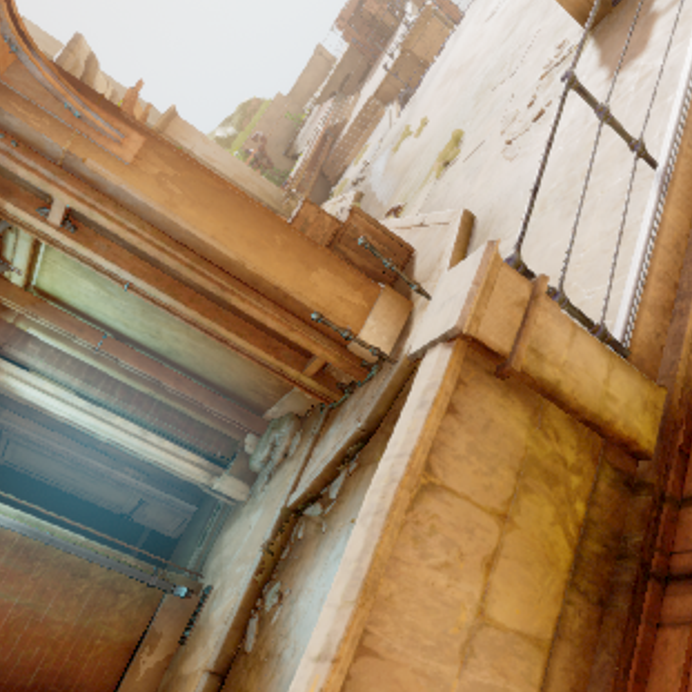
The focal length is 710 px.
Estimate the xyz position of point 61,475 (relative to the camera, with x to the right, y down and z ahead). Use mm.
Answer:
(-4624, 2259, 12932)

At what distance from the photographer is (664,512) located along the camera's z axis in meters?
3.80

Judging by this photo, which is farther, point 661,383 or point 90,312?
point 90,312

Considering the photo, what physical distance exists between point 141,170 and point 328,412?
333 cm

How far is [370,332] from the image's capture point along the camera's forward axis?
27.2ft

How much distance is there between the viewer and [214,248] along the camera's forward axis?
7988mm

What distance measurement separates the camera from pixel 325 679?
2.82 metres

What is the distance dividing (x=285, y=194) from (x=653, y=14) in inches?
548

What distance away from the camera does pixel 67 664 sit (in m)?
8.95

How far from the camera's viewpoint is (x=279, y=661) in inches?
258

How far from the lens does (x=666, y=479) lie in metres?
3.92

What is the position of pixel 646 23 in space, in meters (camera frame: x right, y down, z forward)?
(3.05, -3.22, 7.25)

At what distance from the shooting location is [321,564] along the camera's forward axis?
22.9 ft

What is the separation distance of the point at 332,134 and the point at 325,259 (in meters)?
20.8

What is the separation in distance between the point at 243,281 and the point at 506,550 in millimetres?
5408

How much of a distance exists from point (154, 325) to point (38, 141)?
9.06 ft

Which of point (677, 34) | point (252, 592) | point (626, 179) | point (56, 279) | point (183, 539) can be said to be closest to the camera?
point (626, 179)

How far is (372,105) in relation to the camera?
25069 millimetres

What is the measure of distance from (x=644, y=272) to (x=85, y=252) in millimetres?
5922

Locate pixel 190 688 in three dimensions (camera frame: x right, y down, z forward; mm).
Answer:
(-1701, 3826, 7944)

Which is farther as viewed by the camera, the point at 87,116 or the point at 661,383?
the point at 87,116

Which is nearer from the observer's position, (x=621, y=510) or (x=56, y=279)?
(x=621, y=510)

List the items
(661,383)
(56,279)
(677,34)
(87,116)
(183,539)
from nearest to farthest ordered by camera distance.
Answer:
(661,383), (677,34), (87,116), (56,279), (183,539)
